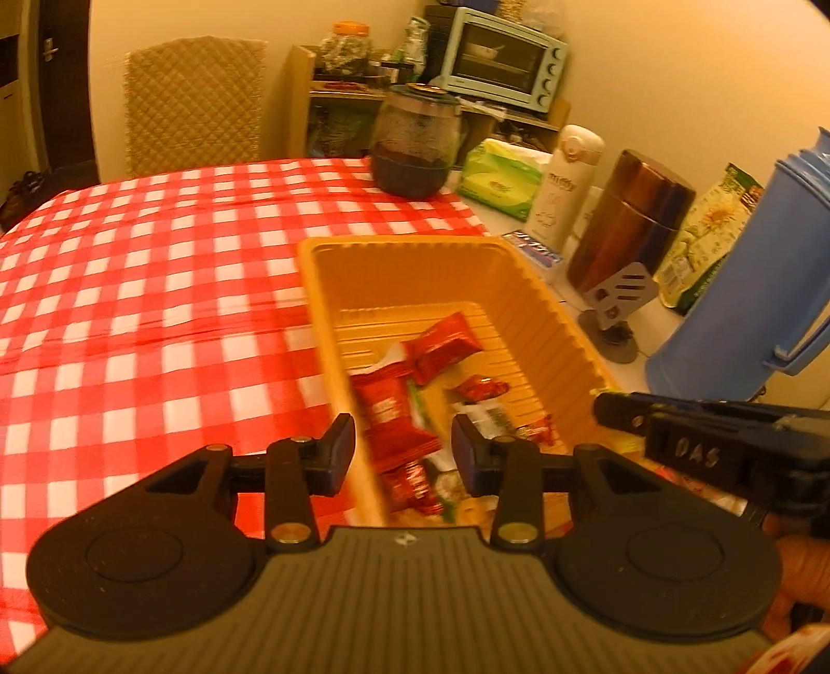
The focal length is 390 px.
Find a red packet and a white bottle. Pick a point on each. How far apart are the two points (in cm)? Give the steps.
Red packet: at (447, 342), depth ≈ 30.4 cm
White bottle: at (569, 174), depth ≈ 44.7 cm
Offset across the image ≈ 27.9 cm
Depth offset = 44.7 − 30.4 = 14.3 cm
Total distance = √(offset across the image² + depth offset²) = √(27.9² + 14.3²) = 31.4 cm
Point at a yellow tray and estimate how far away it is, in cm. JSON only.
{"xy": [376, 291], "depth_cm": 35.6}
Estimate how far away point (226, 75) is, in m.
0.845
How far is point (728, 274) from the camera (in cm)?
27.8
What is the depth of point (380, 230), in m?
0.474
